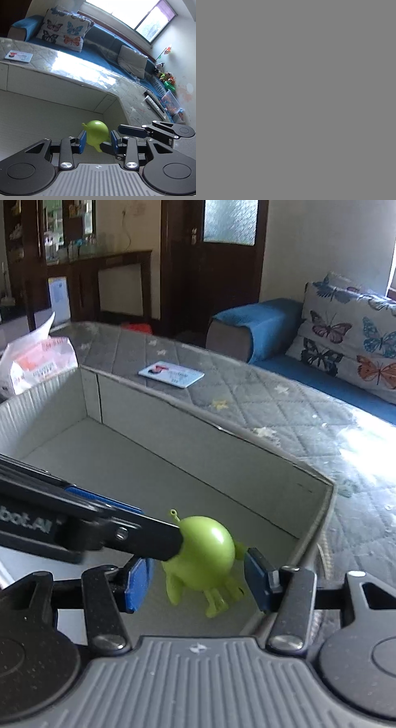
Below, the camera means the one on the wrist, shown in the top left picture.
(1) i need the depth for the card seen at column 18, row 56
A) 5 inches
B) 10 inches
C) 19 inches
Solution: B
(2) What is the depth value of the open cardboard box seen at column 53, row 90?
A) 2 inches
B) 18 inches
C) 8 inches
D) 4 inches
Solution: C
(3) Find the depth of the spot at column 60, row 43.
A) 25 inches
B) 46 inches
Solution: B
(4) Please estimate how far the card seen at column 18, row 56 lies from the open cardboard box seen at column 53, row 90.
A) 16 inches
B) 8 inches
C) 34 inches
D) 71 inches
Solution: B
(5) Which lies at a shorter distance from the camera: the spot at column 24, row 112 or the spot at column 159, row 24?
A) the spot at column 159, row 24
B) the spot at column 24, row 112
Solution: B
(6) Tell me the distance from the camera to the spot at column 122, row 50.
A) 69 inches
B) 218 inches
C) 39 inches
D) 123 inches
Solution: A
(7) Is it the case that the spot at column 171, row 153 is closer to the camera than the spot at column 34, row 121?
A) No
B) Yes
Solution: B
